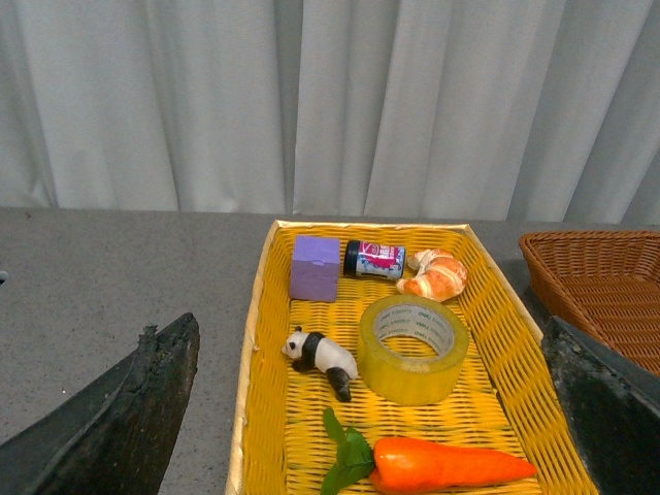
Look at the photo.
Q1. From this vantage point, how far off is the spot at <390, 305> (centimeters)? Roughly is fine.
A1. Roughly 45 centimeters.

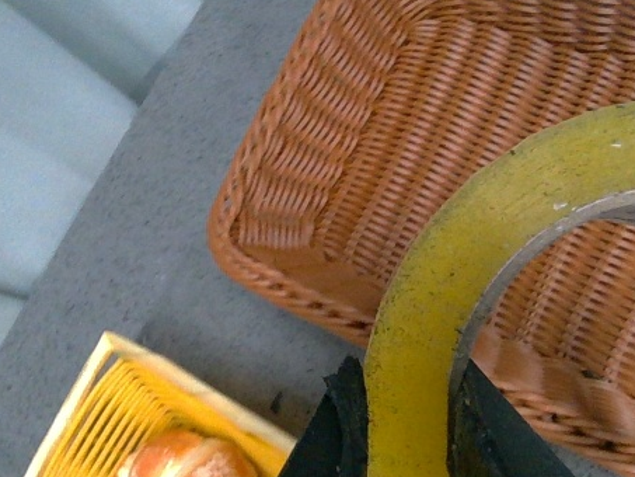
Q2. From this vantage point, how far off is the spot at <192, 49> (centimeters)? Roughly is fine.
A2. Roughly 45 centimeters.

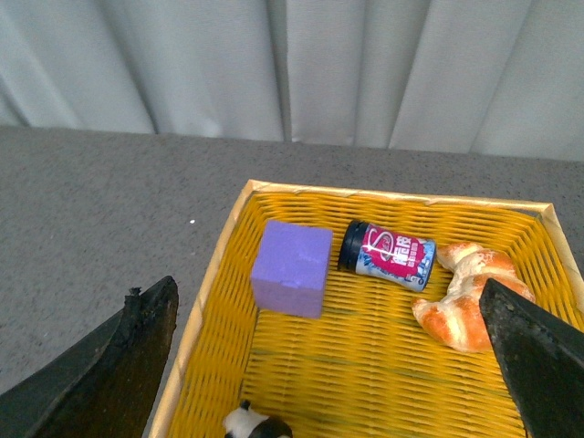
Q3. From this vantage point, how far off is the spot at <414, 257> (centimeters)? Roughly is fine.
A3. Roughly 31 centimeters.

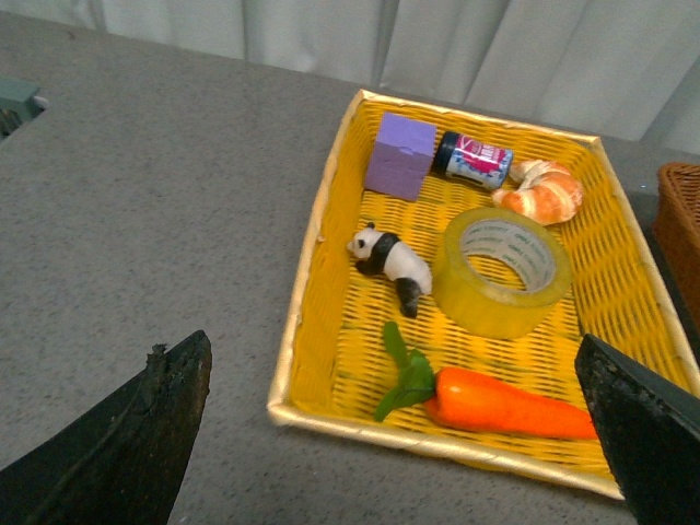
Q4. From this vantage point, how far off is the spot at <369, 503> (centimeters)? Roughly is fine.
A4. Roughly 28 centimeters.

